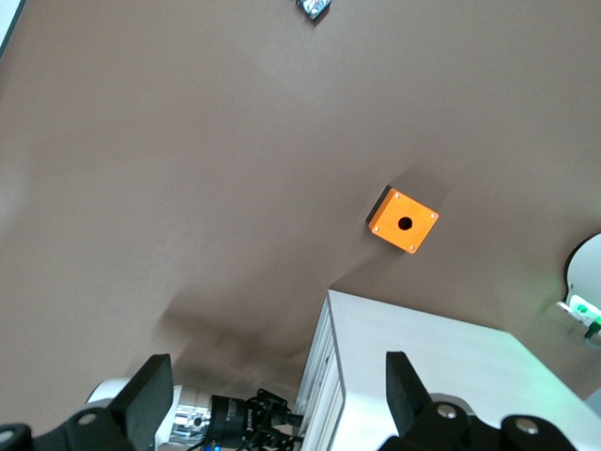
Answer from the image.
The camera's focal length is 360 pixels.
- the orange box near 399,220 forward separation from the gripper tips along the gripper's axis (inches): 15
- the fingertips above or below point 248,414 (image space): above
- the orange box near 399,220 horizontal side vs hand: right
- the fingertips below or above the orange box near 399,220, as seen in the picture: below
